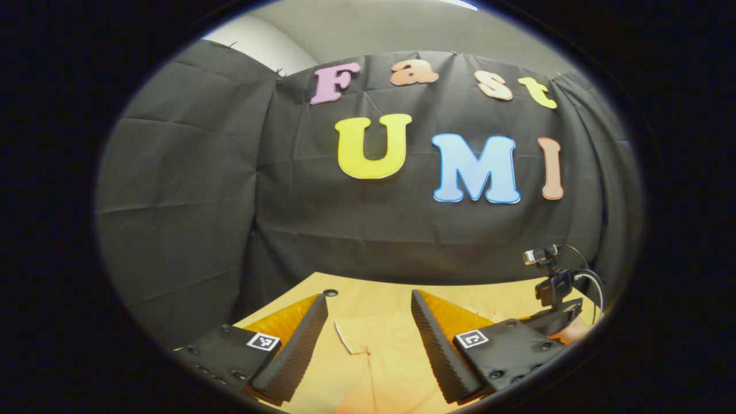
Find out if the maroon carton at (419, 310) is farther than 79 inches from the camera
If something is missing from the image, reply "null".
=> null
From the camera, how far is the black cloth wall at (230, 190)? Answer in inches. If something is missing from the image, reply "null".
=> 31.8 inches.
